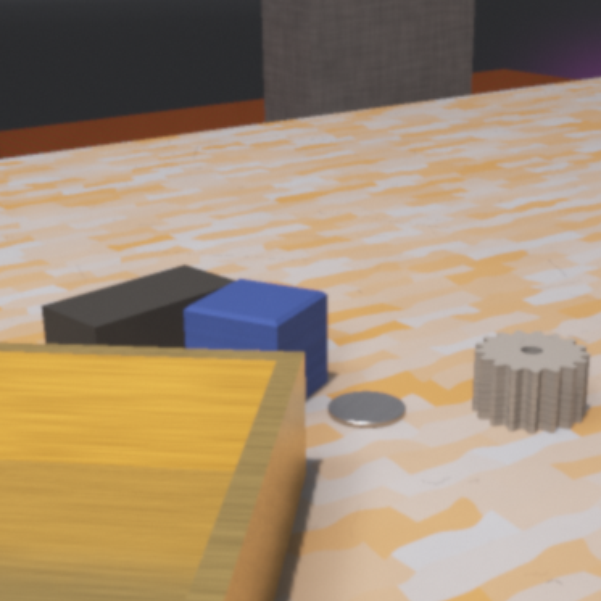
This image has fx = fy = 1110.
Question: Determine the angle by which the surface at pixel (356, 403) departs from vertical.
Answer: 90°

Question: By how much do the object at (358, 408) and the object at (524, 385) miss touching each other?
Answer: 2.2 centimetres

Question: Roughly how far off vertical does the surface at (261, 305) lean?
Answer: 90°

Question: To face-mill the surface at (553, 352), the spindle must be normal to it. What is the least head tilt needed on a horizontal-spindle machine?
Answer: 90°

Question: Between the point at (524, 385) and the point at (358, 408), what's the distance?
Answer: 5.3 centimetres

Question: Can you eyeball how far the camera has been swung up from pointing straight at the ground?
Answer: 71°

